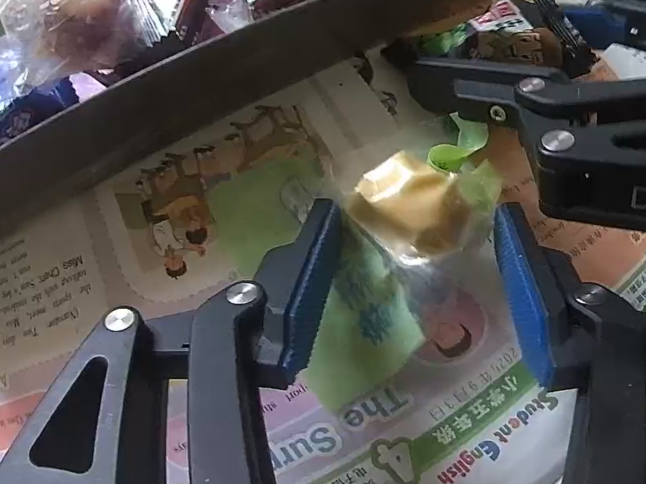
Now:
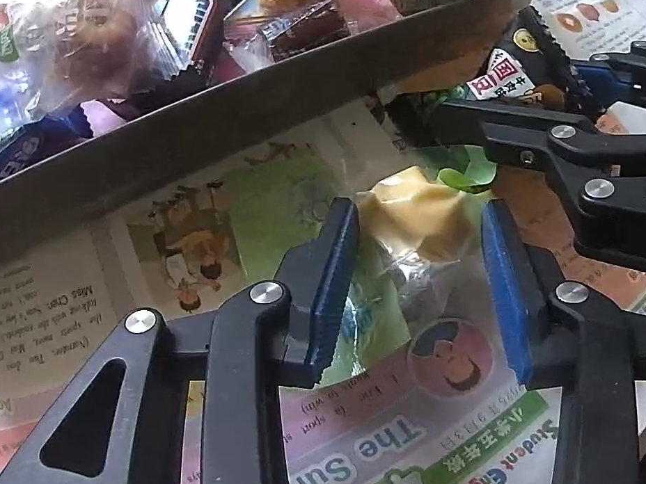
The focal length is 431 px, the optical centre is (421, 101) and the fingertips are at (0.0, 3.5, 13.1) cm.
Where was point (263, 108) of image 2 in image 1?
[246, 69]
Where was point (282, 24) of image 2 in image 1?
out of view
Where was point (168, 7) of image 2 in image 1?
out of view
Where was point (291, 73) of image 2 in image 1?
[271, 32]
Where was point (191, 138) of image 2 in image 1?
[175, 101]
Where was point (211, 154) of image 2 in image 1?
[197, 119]
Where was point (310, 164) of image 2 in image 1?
[297, 130]
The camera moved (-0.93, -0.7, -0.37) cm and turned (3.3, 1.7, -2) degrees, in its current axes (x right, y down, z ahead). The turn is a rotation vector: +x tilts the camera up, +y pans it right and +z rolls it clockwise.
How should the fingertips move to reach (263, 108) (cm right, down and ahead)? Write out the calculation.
In image 1: (246, 69)
Lens distortion: too large to triangulate
Estimated depth ≈ 13.4 cm
Right of the camera ≈ -5.2 cm
Down from the camera ≈ 0.2 cm
Offset = (right, down, depth) - fingertips = (-5.2, 0.2, 13.4) - (0.0, 3.5, 13.1) = (-5.2, -3.3, 0.3) cm
Between the fingers? no
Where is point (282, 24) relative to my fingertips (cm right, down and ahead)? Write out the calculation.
In image 1: out of view, so can't triangulate
Estimated depth ≈ 13.8 cm
Right of the camera ≈ -4.7 cm
Down from the camera ≈ -2.6 cm
Offset = (right, down, depth) - fingertips = (-4.7, -2.6, 13.8) - (0.0, 3.5, 13.1) = (-4.7, -6.1, 0.7) cm
Between the fingers? no
